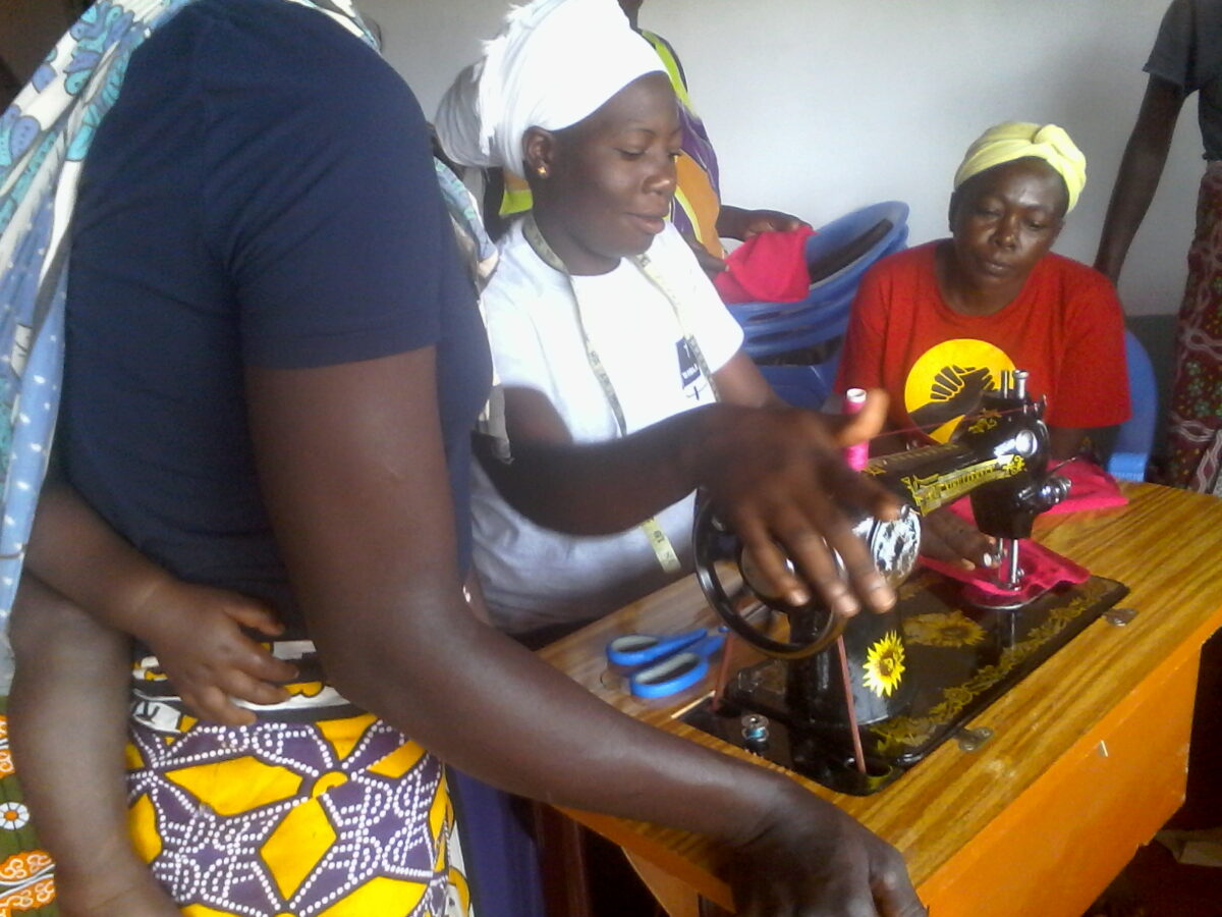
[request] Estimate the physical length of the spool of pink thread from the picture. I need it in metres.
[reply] The real-world length of the spool of pink thread comes to approximately 0.06 m.
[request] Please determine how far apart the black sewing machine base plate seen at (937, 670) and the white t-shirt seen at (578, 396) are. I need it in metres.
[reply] Measured in 3D, the distance from the black sewing machine base plate seen at (937, 670) to the white t-shirt seen at (578, 396) is 0.48 m.
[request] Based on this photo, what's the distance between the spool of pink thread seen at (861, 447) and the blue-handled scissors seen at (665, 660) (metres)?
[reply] The direct distance between the spool of pink thread seen at (861, 447) and the blue-handled scissors seen at (665, 660) works out to 0.31 m.
